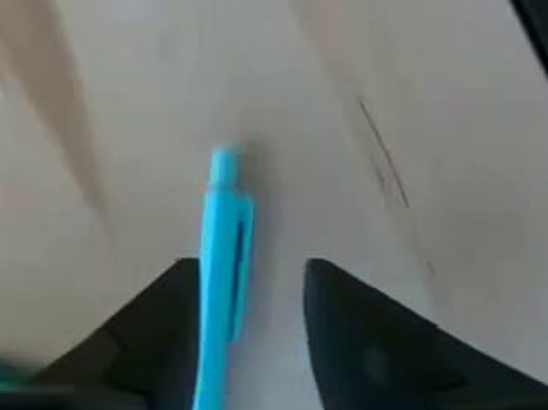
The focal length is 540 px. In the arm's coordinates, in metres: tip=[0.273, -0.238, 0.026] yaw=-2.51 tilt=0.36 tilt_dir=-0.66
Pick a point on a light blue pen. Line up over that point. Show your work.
Light blue pen: at (228, 205)
Where the gripper would land: (263, 262)
Error right in the picture ~ -0.009 m
Error up in the picture ~ 0.015 m
Picture right, in the arm's axes = (cos(yaw), sin(yaw)) = (cos(-2.51), sin(-2.51)) = (-0.807, -0.590)
Picture up, in the arm's axes = (-sin(yaw), cos(yaw)) = (0.590, -0.807)
Move = error right * picture right + error up * picture up = -0.009 * (-0.807, -0.590) + 0.015 * (0.590, -0.807) = (0.016, -0.007) m
Target = tip + move = (0.273, -0.238) + (0.016, -0.007) = (0.289, -0.245) m
Distance to move = sqrt(0.016**2 + (-0.007)**2) = 0.017 m
Lined up already (within 0.02 m)? 0.017 < 0.02, so yes
